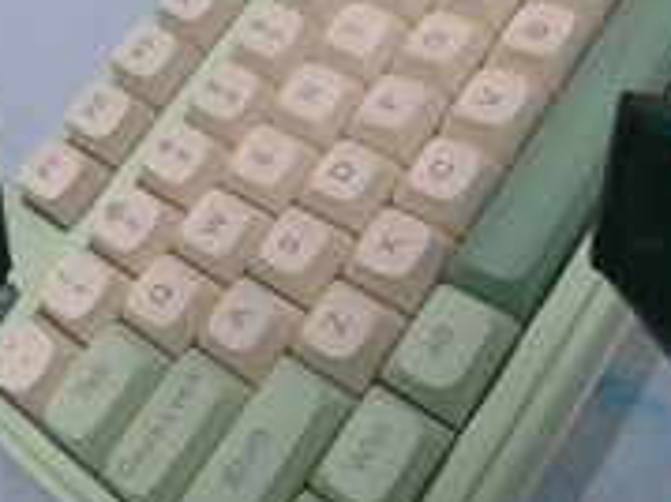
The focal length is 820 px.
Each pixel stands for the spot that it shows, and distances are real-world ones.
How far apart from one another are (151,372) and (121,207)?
3.9 centimetres

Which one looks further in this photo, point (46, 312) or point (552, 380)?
point (46, 312)

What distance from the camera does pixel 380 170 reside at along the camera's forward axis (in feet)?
0.564

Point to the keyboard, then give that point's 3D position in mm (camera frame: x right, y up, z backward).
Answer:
(365, 177), at (6, 15, -171)

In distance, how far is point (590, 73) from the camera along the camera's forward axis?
0.551 ft

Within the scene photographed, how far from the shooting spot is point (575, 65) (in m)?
0.175

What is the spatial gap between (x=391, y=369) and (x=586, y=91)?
0.068m

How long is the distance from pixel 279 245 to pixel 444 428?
0.162 ft

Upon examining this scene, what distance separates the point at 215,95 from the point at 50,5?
0.430ft

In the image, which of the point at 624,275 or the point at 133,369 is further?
the point at 133,369

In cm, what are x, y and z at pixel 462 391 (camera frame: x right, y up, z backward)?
(2.2, -2.5, -15.0)

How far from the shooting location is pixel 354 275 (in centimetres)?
16.5

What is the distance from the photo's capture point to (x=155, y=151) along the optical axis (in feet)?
0.611

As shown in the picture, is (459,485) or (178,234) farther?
(178,234)

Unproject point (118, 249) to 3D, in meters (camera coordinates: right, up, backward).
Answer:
(-0.049, 0.000, -0.178)

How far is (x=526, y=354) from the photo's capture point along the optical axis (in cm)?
15.5

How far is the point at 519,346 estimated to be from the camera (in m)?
0.156

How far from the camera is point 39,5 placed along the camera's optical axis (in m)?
0.285
